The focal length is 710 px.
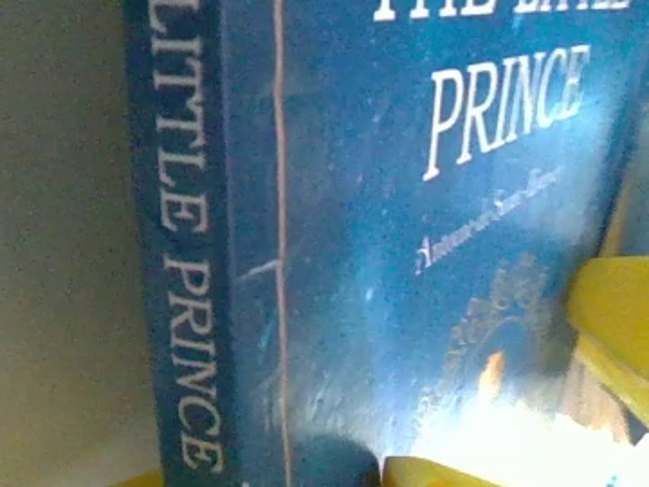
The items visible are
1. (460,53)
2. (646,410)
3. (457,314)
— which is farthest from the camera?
(646,410)

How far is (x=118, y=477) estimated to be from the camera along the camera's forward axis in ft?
0.345

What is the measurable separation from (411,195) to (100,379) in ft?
0.164

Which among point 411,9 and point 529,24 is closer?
point 411,9

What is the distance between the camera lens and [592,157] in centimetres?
14.8

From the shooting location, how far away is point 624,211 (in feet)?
0.635

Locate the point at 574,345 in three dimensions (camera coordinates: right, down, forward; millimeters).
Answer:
(65, 26, 188)

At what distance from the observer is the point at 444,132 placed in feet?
0.274

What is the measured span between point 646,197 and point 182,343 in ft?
0.586

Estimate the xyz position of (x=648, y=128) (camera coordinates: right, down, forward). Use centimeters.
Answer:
(8.3, -3.0, 18.6)

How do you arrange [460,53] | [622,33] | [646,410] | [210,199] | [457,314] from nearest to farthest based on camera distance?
1. [210,199]
2. [460,53]
3. [457,314]
4. [622,33]
5. [646,410]

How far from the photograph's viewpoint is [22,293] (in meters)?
0.084

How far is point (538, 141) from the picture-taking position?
11.5cm

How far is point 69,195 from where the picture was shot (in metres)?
0.085

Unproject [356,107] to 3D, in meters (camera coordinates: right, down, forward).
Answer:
(0.003, -0.012, 0.064)

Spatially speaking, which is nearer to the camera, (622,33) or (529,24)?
(529,24)

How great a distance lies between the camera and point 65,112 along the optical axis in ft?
0.265

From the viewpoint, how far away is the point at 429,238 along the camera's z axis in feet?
0.289

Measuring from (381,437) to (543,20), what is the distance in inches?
2.48

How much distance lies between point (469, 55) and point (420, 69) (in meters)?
0.013

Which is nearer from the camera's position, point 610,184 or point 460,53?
point 460,53

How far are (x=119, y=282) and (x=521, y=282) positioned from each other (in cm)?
7.2
